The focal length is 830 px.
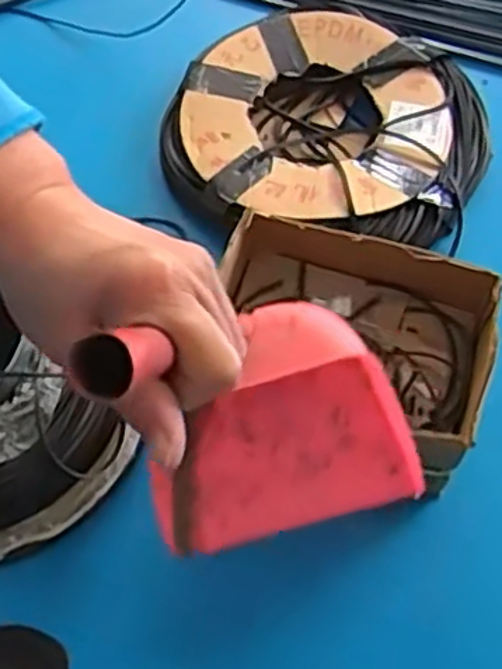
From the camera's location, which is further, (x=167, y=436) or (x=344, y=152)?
(x=344, y=152)

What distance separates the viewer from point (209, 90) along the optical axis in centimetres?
142.3

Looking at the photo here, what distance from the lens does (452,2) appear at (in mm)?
1586

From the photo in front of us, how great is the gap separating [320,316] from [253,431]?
14.8 cm

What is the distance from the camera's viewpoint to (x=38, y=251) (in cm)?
31.9

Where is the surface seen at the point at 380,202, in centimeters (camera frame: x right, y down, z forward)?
(20.6, -21.0, 129.0)

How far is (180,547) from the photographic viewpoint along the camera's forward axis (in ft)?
3.07

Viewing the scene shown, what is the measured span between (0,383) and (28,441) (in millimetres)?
81

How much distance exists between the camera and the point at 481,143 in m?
1.41

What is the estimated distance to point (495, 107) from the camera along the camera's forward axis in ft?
4.84

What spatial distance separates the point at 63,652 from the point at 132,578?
118 mm

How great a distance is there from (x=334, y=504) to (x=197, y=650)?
0.37 m

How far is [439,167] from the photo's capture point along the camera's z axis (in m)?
1.34

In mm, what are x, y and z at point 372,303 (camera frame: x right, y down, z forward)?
(175, -48, 1199)

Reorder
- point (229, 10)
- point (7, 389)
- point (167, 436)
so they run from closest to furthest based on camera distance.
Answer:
point (167, 436)
point (7, 389)
point (229, 10)

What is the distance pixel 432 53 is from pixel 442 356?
0.61 meters

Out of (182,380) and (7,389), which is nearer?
(182,380)

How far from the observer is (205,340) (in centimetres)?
30.3

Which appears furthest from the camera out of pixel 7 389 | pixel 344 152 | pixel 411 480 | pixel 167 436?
pixel 344 152

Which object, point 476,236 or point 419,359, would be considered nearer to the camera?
point 419,359

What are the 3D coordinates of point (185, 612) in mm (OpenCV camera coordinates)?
(-84, 353, 1169)

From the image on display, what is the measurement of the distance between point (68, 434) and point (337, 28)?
34.37 inches

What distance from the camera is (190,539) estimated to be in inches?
36.55
